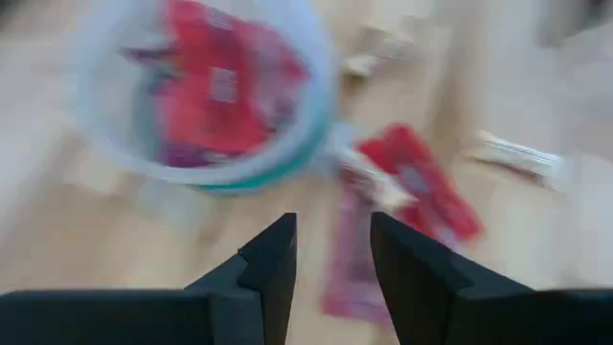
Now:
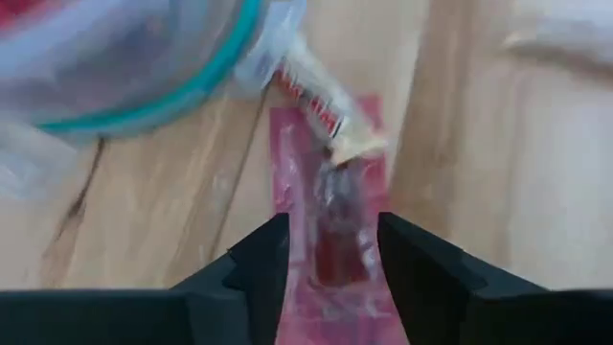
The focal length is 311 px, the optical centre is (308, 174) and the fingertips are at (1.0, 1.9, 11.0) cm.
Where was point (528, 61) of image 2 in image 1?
[485, 170]
